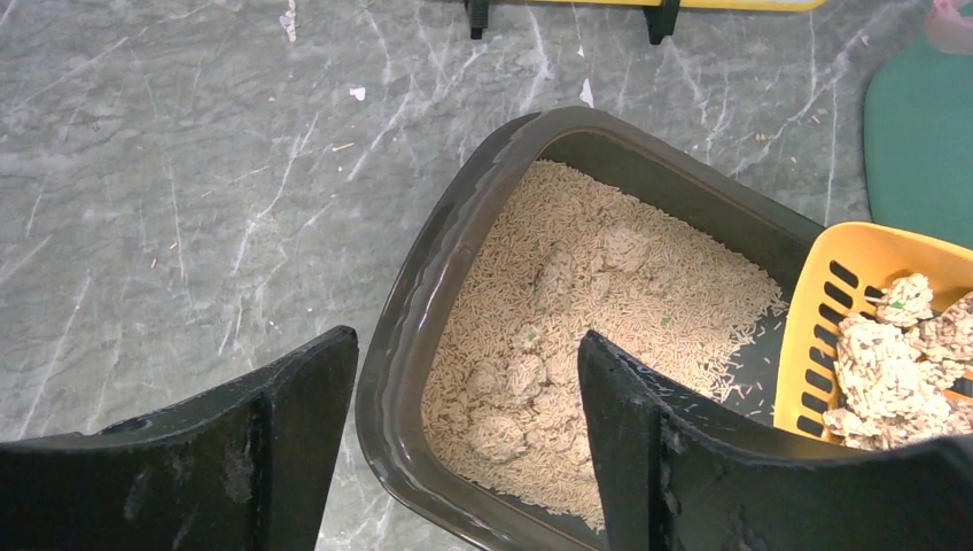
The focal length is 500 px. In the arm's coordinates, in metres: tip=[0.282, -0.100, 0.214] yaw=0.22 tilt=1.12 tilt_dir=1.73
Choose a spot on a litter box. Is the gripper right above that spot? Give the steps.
Litter box: at (576, 137)
Going straight down, the gripper lands at: (442, 365)
Offset right in the picture: about 0.068 m
Offset up in the picture: about 0.123 m
Picture right, in the arm's axes = (cos(yaw), sin(yaw)) = (cos(0.22), sin(0.22)) = (0.976, 0.218)
Picture up, in the arm's axes = (-sin(yaw), cos(yaw)) = (-0.218, 0.976)
Move = offset right * picture right + offset up * picture up = 0.068 * (0.976, 0.218) + 0.123 * (-0.218, 0.976) = (0.040, 0.135) m
New position = tip + move = (0.282, -0.100) + (0.040, 0.135) = (0.322, 0.035) m
Length of the move = sqrt(0.040^2 + 0.135^2) = 0.141 m
Lined up (within 0.02 m)? 0.141 >= 0.02, so no
